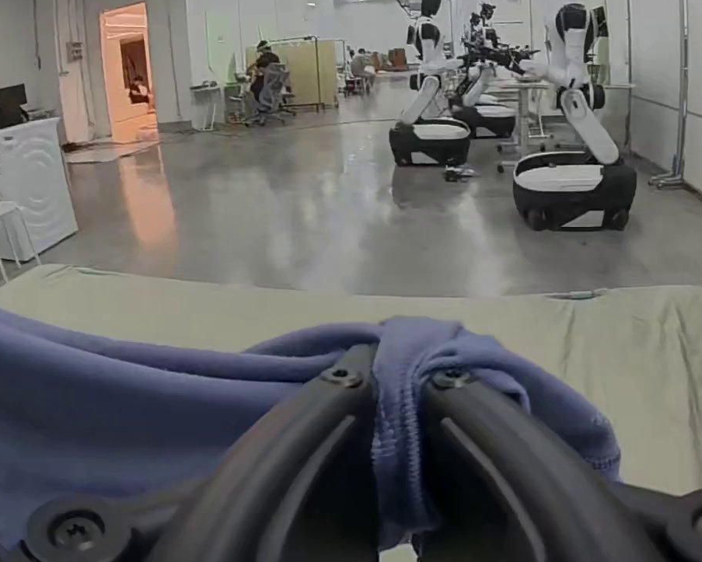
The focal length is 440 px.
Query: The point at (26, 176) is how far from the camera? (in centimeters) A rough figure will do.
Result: Around 233 centimeters
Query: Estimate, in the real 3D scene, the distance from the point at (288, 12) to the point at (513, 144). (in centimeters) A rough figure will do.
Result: Around 557 centimeters
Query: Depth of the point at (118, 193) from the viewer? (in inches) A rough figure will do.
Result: Around 154 inches
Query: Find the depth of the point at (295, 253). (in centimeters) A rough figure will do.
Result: Around 248 centimeters
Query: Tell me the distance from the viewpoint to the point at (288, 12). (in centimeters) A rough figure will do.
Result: Around 722 centimeters
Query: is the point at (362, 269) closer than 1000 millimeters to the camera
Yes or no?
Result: No
